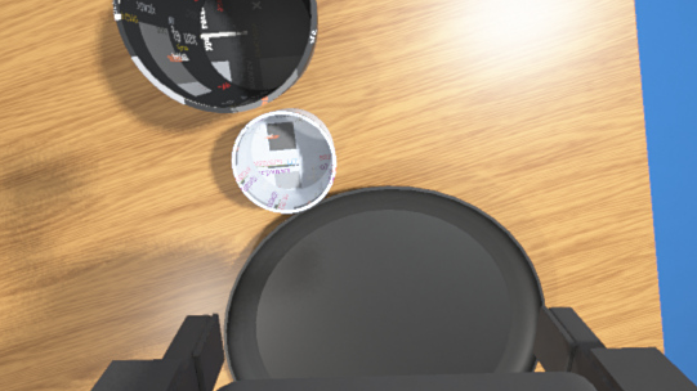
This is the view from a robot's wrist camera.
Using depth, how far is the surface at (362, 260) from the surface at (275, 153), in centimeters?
~10.5 cm
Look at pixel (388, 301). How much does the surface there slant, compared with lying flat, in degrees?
~0 degrees
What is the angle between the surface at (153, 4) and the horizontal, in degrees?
~88 degrees
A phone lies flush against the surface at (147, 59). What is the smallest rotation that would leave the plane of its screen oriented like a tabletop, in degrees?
~88 degrees
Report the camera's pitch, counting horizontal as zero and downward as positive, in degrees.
~74 degrees
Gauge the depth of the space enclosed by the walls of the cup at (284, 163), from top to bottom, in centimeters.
~4.5 cm
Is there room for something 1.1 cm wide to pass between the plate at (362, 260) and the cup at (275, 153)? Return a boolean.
false
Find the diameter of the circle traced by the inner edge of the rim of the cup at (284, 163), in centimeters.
~5.9 cm
